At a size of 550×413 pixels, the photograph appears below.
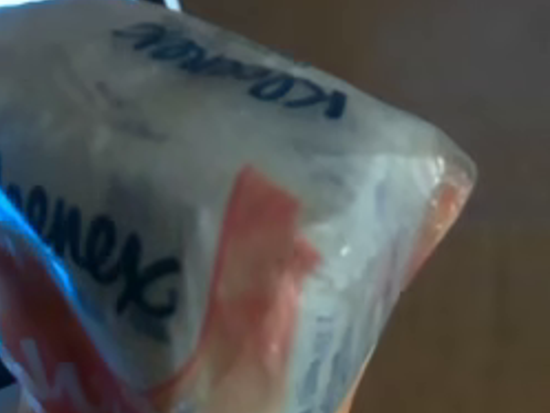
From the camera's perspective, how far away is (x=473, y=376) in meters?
0.20

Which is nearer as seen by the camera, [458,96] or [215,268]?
[215,268]

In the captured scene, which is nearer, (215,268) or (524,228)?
(215,268)

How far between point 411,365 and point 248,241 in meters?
0.14

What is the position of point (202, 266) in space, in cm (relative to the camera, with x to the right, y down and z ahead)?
(-0.7, 0.6, 6.9)

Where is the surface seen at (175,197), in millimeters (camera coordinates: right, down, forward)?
(-10, -1, 70)

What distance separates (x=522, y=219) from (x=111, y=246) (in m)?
0.13

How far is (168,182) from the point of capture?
0.07 m

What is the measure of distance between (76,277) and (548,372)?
0.15m

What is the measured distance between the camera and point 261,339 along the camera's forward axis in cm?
6.9

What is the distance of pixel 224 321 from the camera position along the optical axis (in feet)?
0.23

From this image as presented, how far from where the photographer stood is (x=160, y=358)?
69mm

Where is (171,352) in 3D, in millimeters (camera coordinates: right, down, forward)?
(-10, 14, 69)

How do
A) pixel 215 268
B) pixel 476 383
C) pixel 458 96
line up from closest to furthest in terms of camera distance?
pixel 215 268, pixel 458 96, pixel 476 383

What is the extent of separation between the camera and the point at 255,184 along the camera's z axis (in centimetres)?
7.1

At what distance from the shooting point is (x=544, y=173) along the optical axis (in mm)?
172

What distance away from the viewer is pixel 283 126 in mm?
75

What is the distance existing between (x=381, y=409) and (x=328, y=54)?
10.3cm

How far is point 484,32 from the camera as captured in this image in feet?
0.55

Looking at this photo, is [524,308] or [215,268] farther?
[524,308]

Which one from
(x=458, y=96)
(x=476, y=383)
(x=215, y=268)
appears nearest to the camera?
(x=215, y=268)

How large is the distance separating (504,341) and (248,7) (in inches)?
4.29
